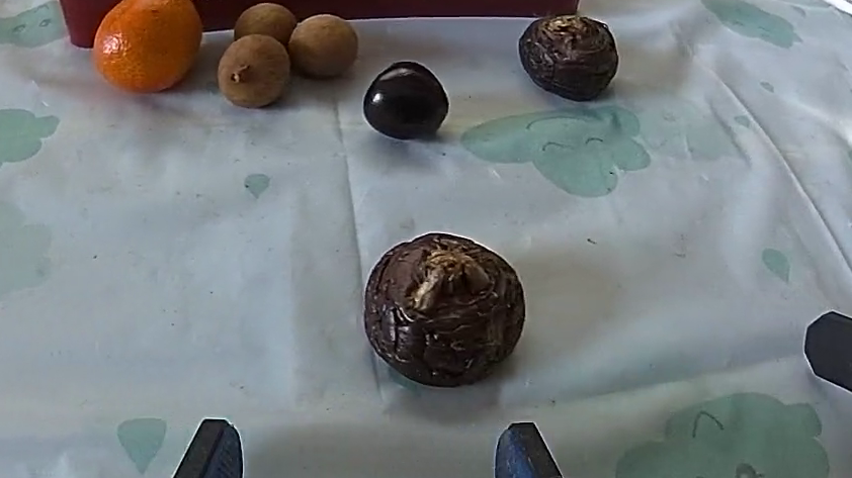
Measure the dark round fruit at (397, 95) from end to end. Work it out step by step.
Real size ≈ 2.5 cm
Edges: (374, 80), (440, 124)
Apparent size = √((440 − 374)² + (124 − 80)²) = 79 px
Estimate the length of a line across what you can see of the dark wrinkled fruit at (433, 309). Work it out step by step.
Real size ≈ 3.6 cm
Edges: (364, 309), (523, 309)
Apparent size = 523 − 364 = 159 px
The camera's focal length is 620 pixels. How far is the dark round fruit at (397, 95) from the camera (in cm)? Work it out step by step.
Depth = focal length × real size / apparent size = 620 × 2.5 / 79 = 19.6 cm
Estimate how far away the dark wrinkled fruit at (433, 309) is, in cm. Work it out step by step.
Depth = focal length × real size / apparent size = 620 × 3.6 / 159 = 14.0 cm
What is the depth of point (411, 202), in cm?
18.1
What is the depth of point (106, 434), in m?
0.132
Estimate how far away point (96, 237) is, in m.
0.169
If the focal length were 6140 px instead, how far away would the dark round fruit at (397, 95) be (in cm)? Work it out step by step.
Depth = focal length × real size / apparent size = 6140 × 2.5 / 79 = 194.3 cm
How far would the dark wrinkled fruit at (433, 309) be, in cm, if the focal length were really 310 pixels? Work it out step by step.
Depth = focal length × real size / apparent size = 310 × 3.6 / 159 = 7.0 cm
